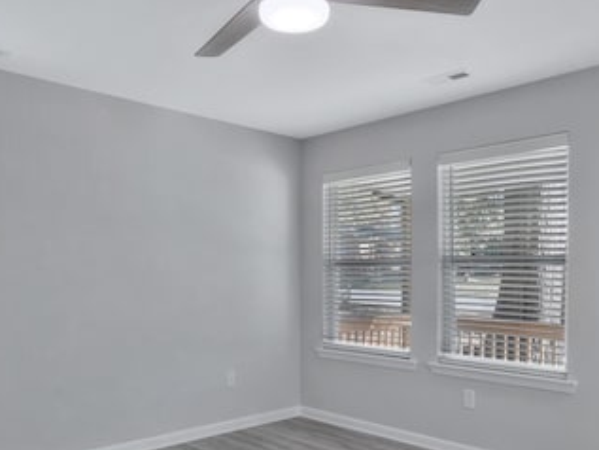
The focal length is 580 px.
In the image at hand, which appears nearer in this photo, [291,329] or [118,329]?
[118,329]

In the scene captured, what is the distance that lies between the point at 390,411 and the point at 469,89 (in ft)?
8.34

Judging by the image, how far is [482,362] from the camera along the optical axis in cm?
410

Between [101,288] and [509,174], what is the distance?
2999 millimetres

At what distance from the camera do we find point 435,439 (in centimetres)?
430

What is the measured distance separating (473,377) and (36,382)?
3.02 m

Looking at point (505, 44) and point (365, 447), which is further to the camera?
point (365, 447)

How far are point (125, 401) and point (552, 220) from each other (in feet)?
10.7

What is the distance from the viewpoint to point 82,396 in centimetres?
398

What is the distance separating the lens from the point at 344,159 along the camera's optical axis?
5184mm

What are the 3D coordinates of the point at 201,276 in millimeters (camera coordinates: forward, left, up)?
(4741, 811, -438)

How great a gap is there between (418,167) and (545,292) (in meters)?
1.38

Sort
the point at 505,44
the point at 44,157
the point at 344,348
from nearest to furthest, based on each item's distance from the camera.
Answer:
1. the point at 505,44
2. the point at 44,157
3. the point at 344,348

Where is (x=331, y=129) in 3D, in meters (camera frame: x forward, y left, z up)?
(5.24, -0.28, 0.83)

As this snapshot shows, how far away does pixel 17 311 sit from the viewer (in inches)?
147

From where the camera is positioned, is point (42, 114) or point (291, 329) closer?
point (42, 114)

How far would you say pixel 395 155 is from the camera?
4.79 metres

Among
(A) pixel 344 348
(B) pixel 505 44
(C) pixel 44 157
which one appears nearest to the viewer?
(B) pixel 505 44

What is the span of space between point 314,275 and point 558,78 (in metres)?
2.60

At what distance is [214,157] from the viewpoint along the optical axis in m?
4.90

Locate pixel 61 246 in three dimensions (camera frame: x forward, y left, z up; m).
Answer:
(3.95, 1.63, -0.16)

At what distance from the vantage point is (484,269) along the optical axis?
164 inches

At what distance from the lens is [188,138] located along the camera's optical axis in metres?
4.72
